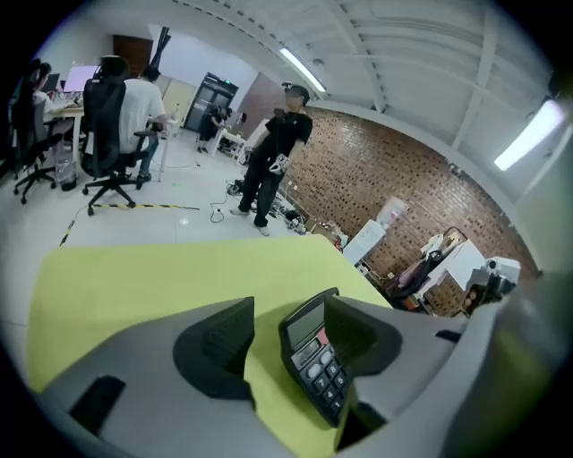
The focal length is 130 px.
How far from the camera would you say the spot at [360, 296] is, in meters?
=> Looks like 0.290 meters.
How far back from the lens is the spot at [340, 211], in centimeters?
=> I'd estimate 250.5 centimeters.
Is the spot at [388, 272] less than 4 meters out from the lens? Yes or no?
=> yes
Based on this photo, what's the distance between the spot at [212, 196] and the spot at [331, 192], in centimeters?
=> Just about 215.0 centimeters.
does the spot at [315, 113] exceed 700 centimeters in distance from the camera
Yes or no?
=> no
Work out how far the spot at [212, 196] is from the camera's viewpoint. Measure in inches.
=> It's about 66.8 inches away.
